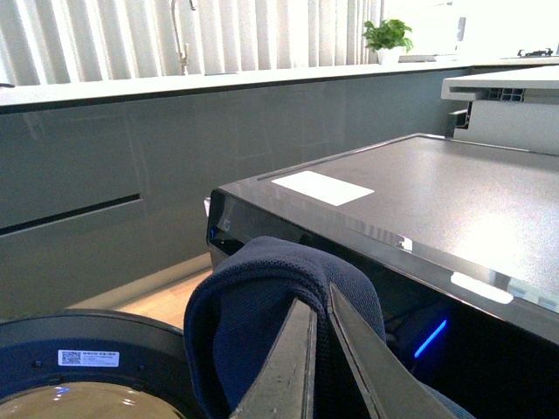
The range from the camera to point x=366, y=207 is 42 cm.
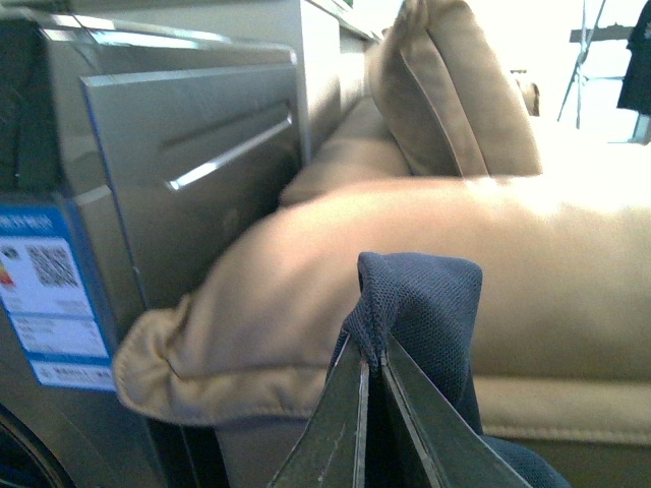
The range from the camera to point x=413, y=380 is 8 cm.
